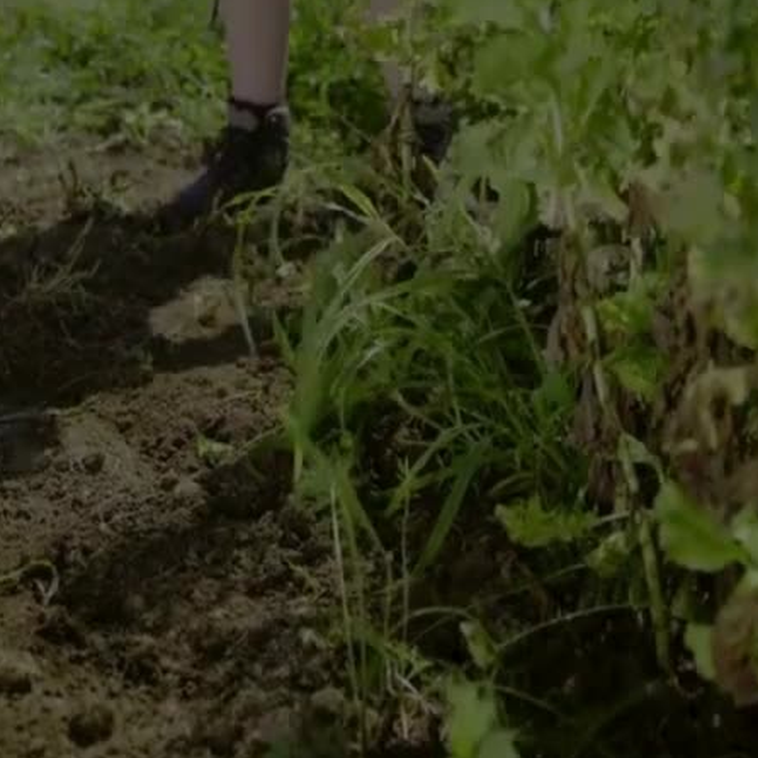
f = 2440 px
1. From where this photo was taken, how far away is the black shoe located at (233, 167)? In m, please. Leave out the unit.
2.57
